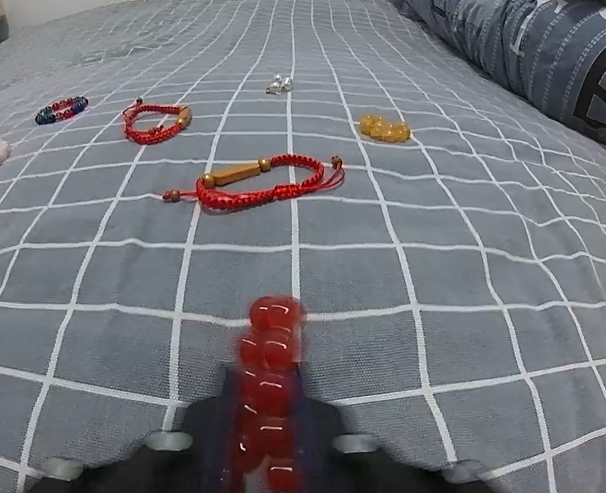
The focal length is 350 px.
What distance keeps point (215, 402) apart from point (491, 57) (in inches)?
28.46

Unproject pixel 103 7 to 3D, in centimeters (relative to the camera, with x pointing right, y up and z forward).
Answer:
(-64.3, 85.8, 86.7)

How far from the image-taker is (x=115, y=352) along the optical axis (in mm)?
114

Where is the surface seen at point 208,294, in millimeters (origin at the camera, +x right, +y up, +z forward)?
(-38, -19, 139)

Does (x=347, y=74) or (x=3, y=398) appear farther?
(x=347, y=74)

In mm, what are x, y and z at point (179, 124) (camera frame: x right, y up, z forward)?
(-86, 90, 233)

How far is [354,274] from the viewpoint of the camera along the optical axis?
0.152m

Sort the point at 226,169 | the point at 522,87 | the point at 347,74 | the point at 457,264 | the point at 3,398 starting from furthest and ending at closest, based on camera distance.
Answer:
the point at 522,87 > the point at 347,74 > the point at 226,169 > the point at 457,264 > the point at 3,398

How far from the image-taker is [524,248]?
179 mm

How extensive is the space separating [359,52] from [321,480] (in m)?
0.624

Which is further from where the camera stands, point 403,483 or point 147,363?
point 147,363

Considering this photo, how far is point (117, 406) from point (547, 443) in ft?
0.532

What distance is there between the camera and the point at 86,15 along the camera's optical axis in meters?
0.830

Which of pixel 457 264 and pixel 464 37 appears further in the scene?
pixel 464 37

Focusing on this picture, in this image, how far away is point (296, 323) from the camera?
0.119 m

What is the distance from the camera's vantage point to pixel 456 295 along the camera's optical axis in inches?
5.84

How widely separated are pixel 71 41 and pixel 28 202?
88.1 cm

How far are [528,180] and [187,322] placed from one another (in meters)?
0.263

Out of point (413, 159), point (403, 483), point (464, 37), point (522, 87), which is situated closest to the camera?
point (403, 483)

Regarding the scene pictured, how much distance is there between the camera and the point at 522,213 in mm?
204

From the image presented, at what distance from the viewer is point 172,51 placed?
20.32 inches

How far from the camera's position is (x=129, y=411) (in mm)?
99

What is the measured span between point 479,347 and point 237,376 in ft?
0.319
